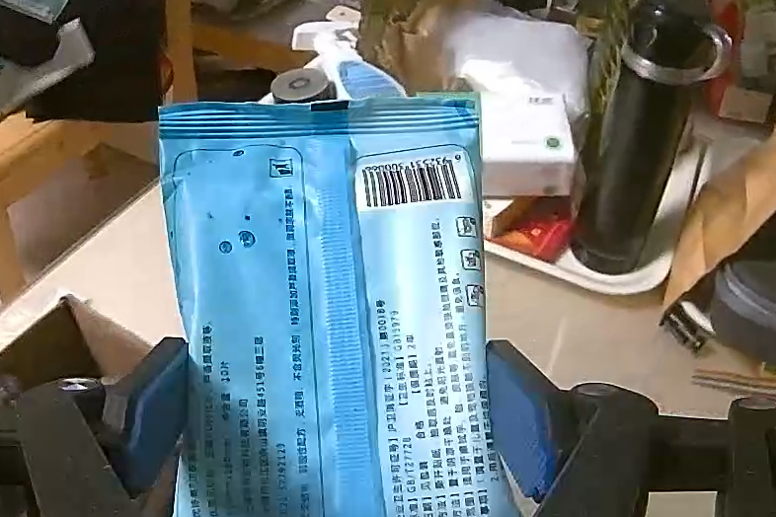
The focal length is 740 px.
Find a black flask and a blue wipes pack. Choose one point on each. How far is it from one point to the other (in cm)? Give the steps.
Black flask: pixel (646, 123), depth ≈ 50.7 cm
Blue wipes pack: pixel (328, 311), depth ≈ 13.2 cm
Gap across the image ≈ 23.4 cm
Depth gap = 50.7 - 13.2 = 37.5 cm
Distance = sqrt(gap across the image^2 + depth gap^2) = sqrt(23.4^2 + 37.5^2) = 44.2 cm
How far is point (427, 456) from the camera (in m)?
0.125
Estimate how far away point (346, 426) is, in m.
0.127
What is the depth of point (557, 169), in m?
0.582
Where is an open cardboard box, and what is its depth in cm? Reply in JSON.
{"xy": [53, 351], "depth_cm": 34.8}
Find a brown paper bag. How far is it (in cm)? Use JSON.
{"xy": [744, 184], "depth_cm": 53.2}
